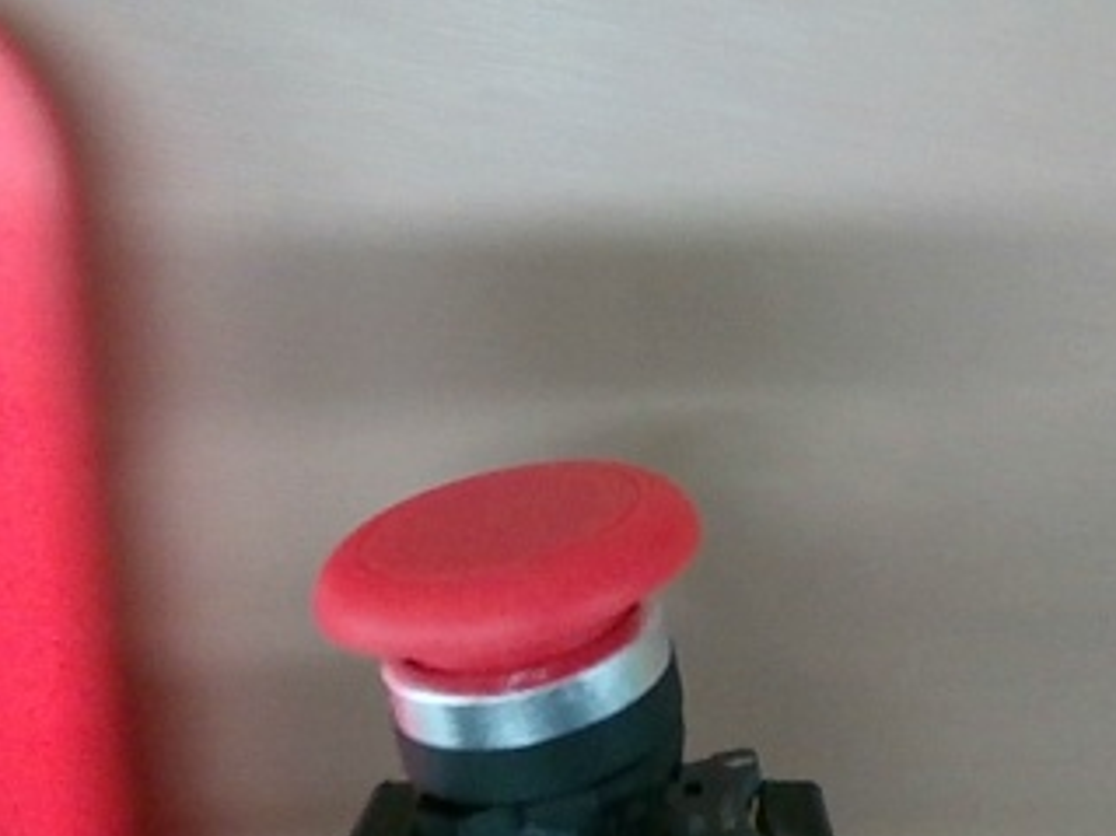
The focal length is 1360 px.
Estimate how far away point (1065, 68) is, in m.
0.228
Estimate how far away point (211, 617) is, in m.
0.232
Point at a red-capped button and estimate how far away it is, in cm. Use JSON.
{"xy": [495, 575], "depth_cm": 12.8}
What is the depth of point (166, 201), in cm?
22.1
